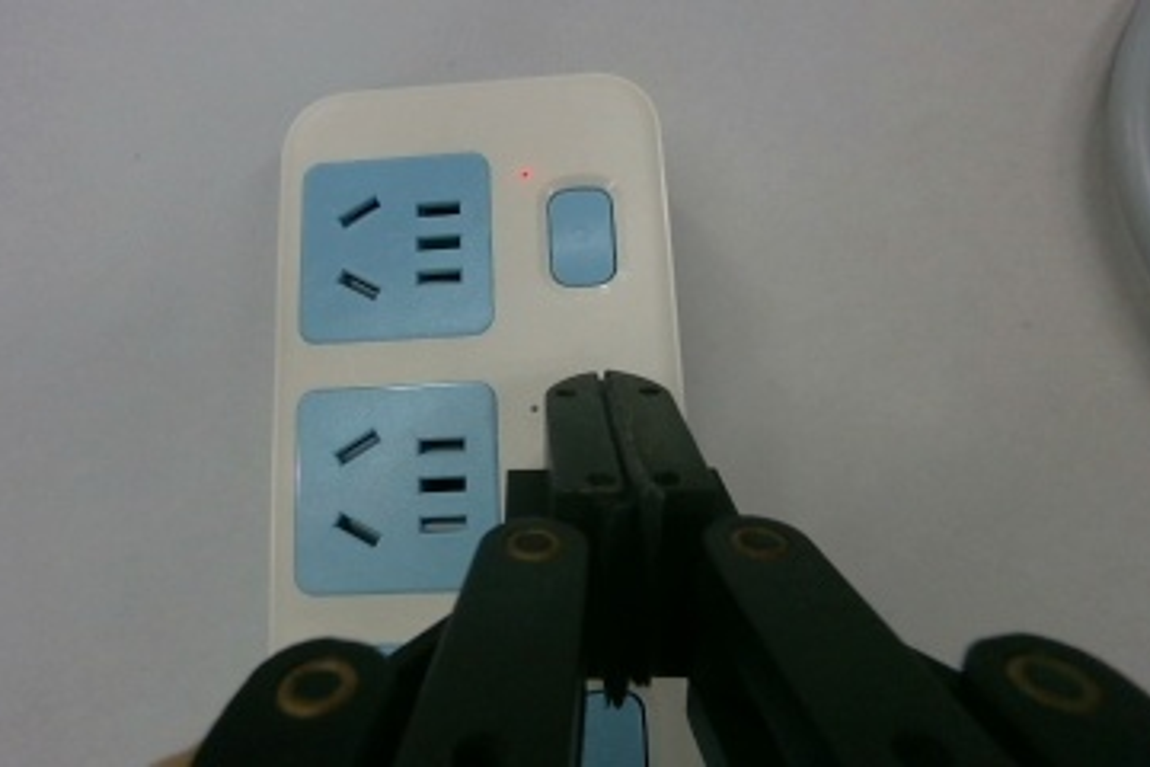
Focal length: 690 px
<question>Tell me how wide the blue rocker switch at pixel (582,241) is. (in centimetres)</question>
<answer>1.1 centimetres, roughly.</answer>
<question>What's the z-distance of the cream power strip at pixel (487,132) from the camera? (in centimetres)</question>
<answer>That's 12.6 centimetres.</answer>
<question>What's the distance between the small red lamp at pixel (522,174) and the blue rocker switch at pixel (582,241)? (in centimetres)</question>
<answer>Somewhere around 1.7 centimetres.</answer>
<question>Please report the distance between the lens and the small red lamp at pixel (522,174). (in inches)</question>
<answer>The small red lamp at pixel (522,174) sits about 4.9 inches away.</answer>
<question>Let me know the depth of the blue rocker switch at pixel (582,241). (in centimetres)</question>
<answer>Close to 12.1 centimetres.</answer>
